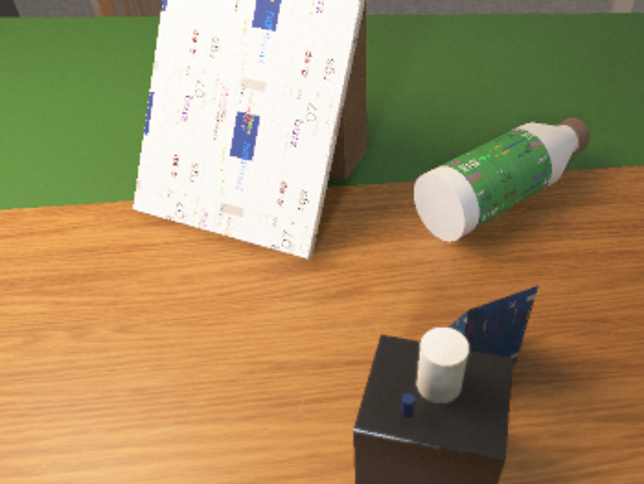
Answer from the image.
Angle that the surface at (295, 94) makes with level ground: 54 deg
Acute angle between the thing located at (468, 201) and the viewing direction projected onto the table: 58 deg
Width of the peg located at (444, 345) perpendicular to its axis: 2.1 centimeters
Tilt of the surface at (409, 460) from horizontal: 90 deg
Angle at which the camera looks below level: 42 deg
